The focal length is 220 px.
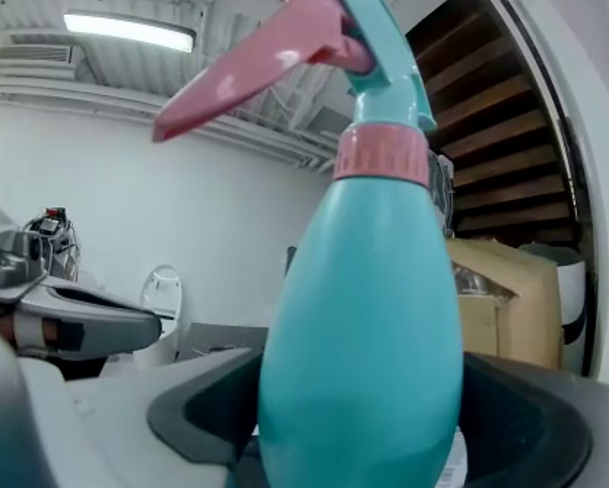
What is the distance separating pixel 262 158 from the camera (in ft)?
8.774

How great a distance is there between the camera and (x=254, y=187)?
2.616m

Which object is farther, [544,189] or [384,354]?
[544,189]

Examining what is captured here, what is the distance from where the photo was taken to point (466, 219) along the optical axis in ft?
6.105

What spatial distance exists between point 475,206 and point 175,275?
3001 mm

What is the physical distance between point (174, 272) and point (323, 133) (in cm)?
209.6

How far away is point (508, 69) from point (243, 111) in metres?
2.584

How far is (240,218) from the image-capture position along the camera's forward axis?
2525mm

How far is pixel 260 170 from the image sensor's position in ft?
8.717

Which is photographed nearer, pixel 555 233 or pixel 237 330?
pixel 237 330

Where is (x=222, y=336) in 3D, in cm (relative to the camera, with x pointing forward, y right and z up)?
(81.8, -32.4, -35.0)

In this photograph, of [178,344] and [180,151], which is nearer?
[178,344]

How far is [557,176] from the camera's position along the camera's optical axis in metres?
0.911

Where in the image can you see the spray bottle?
[359, 361]

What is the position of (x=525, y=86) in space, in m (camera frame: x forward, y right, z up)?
(0.739, 1.264, 0.996)

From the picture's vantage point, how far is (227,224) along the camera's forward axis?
246.9cm

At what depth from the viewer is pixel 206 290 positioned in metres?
2.326

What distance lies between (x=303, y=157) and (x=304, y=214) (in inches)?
28.83
